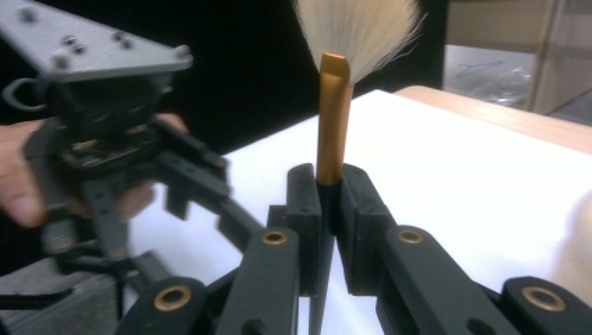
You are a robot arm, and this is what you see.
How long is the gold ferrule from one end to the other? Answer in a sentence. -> At full length, the gold ferrule measures close to 0.038m.
